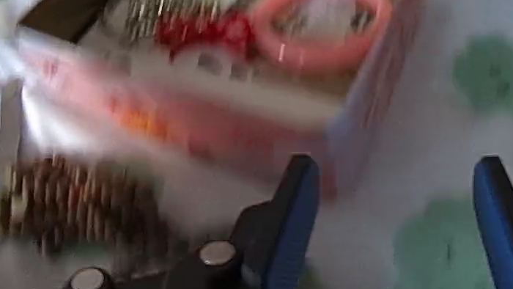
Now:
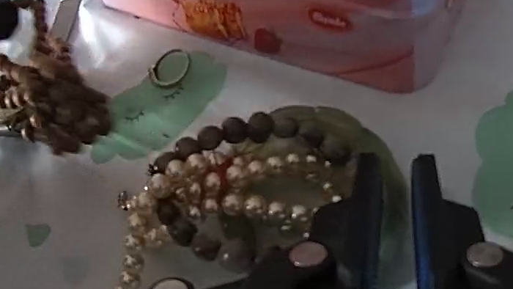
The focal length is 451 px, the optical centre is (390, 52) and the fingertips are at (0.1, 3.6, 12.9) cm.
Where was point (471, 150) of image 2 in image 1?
[389, 261]
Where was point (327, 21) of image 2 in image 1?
[253, 137]
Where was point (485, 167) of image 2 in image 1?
[402, 279]
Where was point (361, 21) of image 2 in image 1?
[286, 137]
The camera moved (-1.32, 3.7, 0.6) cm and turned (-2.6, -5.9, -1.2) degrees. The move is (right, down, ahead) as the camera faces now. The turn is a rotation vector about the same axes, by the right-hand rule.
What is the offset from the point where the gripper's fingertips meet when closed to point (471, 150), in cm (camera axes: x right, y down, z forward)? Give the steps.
Match in image 1: (389, 261)
Lens distortion: too large to triangulate
Estimated depth ≈ 15.1 cm
Right of the camera = (x - centre x) * depth / focal length = (471 - 390) * 15.1 / 451 = 2.7 cm
Down from the camera = (y - centre y) * depth / focal length = (150 - 52) * 15.1 / 451 = 3.3 cm
From the fingertips = (right, down, depth) - fingertips = (2.7, 3.3, 15.1) - (0.1, 3.6, 12.9) = (2.6, -0.3, 2.2) cm
Between the fingers? no
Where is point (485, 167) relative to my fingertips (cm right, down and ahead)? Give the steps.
Match in image 1: (402, 279)
Lens distortion: too large to triangulate
Estimated depth ≈ 14.5 cm
Right of the camera ≈ 3.2 cm
Down from the camera ≈ 3.8 cm
From the fingertips = (right, down, depth) - fingertips = (3.2, 3.8, 14.5) - (0.1, 3.6, 12.9) = (3.1, 0.2, 1.6) cm
Between the fingers? maybe
